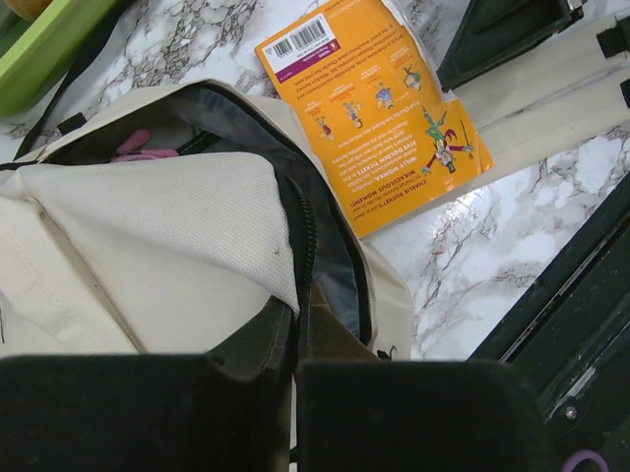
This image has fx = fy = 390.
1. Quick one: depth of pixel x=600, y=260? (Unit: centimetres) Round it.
Approximately 37 centimetres.
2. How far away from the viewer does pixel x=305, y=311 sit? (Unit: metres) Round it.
Approximately 0.11 metres.
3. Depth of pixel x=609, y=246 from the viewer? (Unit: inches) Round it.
Approximately 15 inches.
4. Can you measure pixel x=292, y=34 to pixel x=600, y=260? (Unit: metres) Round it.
Approximately 0.36 metres.
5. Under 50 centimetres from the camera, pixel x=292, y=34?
Yes.
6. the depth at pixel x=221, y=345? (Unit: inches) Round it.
Approximately 3 inches.
